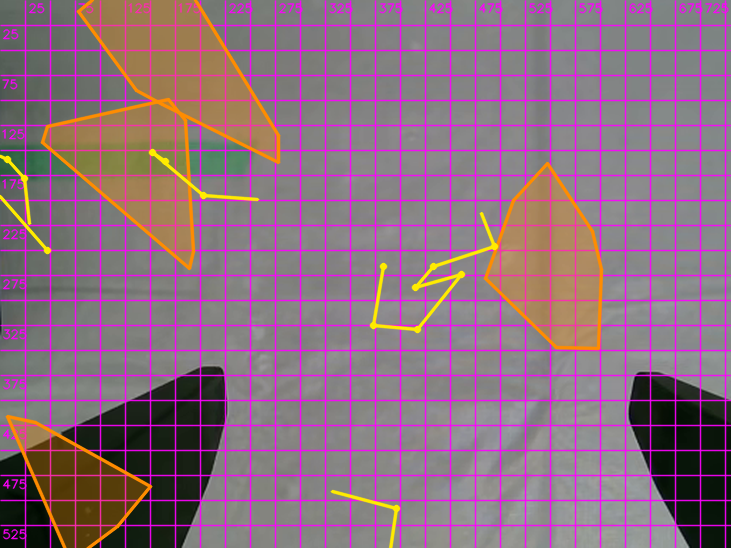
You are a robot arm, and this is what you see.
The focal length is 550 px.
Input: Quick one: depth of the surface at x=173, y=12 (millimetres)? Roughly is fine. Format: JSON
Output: {"estimate_mm": 309}
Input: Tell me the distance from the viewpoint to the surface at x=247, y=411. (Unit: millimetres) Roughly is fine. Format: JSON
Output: {"estimate_mm": 309}
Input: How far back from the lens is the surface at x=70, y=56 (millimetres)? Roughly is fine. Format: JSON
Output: {"estimate_mm": 307}
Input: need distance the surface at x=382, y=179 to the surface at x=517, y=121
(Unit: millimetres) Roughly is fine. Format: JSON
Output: {"estimate_mm": 85}
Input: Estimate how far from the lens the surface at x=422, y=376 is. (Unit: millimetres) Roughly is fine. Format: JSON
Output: {"estimate_mm": 314}
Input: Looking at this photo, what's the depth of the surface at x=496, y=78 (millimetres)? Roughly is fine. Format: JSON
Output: {"estimate_mm": 316}
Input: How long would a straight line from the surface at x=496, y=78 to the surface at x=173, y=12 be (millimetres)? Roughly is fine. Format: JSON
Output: {"estimate_mm": 184}
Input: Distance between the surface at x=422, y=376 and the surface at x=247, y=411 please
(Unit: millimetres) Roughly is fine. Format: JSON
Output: {"estimate_mm": 101}
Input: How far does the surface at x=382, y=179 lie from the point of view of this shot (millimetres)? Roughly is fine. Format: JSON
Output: {"estimate_mm": 313}
